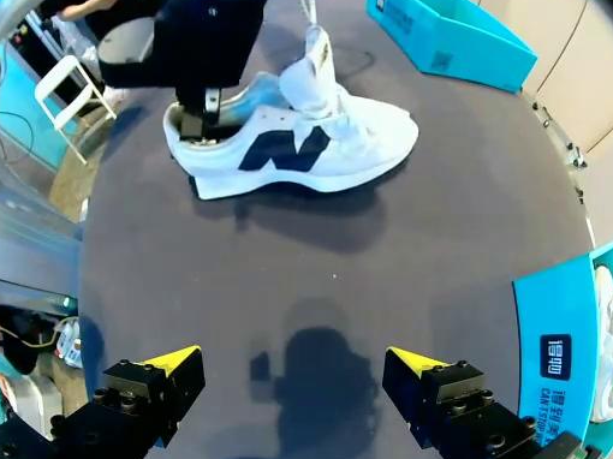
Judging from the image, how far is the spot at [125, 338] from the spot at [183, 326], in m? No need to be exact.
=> It comes to 0.10 m.
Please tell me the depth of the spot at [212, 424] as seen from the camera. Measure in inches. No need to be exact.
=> Somewhere near 8 in.
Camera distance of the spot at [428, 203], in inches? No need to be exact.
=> I'd estimate 12 in.
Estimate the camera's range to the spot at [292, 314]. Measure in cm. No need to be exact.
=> Somewhere near 26 cm.
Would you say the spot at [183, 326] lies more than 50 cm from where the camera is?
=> No.
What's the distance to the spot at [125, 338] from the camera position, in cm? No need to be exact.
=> About 25 cm.
